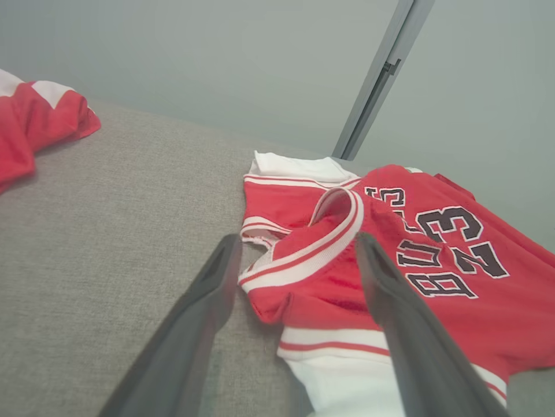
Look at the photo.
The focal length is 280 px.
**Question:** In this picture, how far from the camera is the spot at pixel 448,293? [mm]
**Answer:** 220

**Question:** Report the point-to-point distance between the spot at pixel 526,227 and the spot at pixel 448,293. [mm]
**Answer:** 353

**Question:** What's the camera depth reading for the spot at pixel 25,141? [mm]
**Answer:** 212

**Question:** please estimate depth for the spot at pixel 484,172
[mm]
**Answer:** 809

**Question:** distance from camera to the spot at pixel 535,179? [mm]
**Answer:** 833

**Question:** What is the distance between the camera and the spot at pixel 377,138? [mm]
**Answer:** 728

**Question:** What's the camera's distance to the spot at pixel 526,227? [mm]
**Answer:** 434

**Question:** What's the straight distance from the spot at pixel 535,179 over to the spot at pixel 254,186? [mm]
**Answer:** 1029

